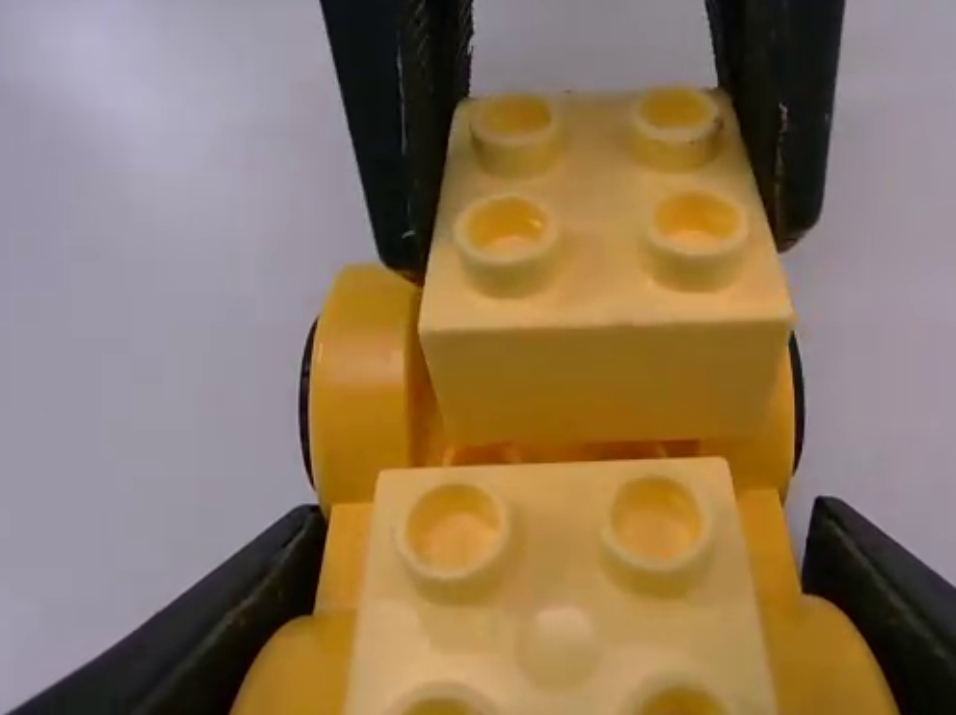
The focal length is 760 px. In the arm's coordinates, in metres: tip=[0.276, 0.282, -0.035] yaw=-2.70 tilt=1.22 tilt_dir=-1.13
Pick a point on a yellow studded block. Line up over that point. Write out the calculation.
Yellow studded block: pixel (564, 571)
Spot straight below the gripper: (571, 546)
Error right in the image ~ -0.001 m
Error up in the image ~ -0.017 m
Image right, in the arm's axes = (cos(yaw), sin(yaw)) = (cos(-2.70), sin(-2.70)) = (-0.904, -0.427)
Image up, in the arm's axes = (-sin(yaw), cos(yaw)) = (0.427, -0.904)
Move = error right * image right + error up * image up = -0.001 * (-0.904, -0.427) + (-0.017) * (0.427, -0.904) = (-0.006, 0.016) m
Goal = tip + move = (0.276, 0.282) + (-0.006, 0.016) = (0.270, 0.298) m
Distance to move = sqrt((-0.006)**2 + 0.016**2) = 0.017 m
Already lined up (within 0.02 m)? 0.017 < 0.02, so yes
